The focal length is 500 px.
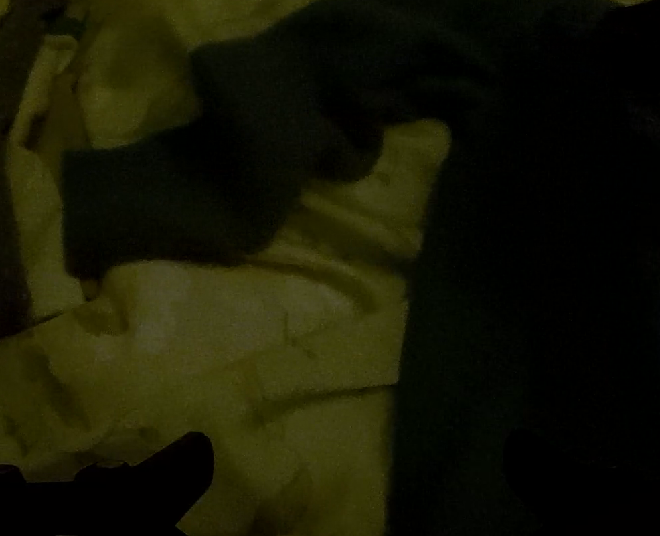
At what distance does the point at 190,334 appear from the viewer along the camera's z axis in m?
0.226

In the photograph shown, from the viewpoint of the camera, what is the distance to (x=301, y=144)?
25.8 cm

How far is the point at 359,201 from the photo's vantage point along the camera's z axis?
0.274 meters

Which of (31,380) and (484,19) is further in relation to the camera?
(484,19)

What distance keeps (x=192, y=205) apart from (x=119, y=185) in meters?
0.044

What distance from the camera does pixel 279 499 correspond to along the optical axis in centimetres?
19.7

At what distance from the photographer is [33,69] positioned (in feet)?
0.742

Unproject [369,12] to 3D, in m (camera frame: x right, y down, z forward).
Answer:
(0.022, -0.159, 0.279)

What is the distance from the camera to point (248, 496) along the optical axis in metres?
0.193

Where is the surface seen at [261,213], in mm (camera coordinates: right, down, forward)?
(-35, -28, 254)

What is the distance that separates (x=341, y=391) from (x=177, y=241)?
11.2 cm

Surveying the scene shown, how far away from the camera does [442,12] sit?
0.958 ft

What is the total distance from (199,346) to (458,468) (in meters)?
0.138

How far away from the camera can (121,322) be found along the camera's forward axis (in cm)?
23.2

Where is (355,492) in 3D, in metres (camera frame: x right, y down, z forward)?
(0.011, 0.105, 0.216)

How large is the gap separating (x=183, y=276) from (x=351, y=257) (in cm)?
8.7

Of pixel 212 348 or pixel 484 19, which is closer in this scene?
pixel 212 348

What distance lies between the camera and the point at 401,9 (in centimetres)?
28.4

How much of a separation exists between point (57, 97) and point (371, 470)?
269 mm

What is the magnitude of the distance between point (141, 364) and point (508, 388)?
18.2 centimetres
